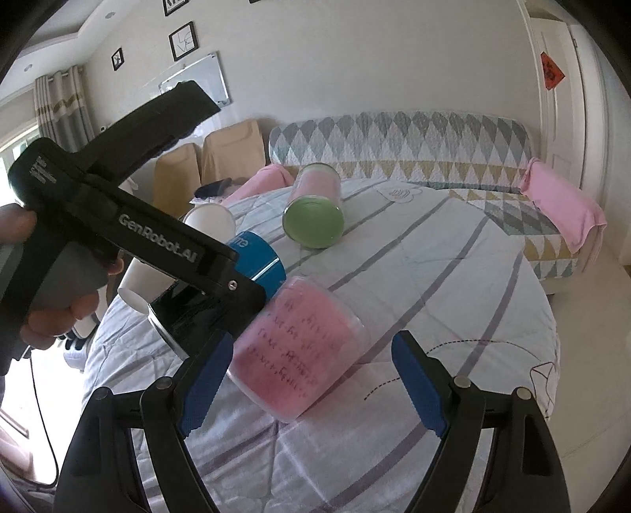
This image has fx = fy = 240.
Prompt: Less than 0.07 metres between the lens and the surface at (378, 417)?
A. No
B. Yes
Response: A.

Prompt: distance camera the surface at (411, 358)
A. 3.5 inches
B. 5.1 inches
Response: A.

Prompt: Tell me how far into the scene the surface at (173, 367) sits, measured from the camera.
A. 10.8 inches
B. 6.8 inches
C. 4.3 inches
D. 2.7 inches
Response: B.

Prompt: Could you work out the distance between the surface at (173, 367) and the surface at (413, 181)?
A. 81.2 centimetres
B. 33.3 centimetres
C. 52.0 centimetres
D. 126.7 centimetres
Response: D.

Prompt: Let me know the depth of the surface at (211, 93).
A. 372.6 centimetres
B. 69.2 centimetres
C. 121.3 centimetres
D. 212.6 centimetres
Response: C.

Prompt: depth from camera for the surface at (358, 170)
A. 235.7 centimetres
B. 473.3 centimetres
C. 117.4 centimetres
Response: C.

